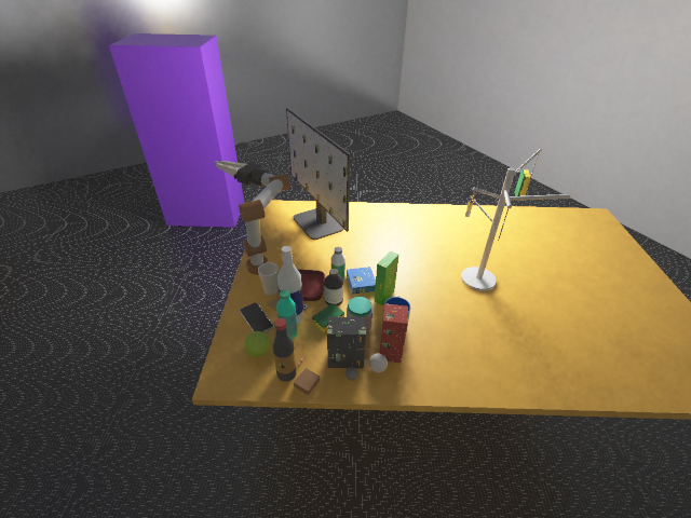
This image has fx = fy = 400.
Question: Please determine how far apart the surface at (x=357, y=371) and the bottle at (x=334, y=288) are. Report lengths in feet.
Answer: 1 ft

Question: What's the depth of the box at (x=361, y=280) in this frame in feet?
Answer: 5 ft

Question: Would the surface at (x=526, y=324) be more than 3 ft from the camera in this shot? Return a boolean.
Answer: true

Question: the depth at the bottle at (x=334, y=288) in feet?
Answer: 5 ft

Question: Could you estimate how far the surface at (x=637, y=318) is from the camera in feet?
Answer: 5 ft

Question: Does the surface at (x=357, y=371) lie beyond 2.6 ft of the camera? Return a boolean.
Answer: true

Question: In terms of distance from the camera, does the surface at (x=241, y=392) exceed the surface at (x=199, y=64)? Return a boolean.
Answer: false

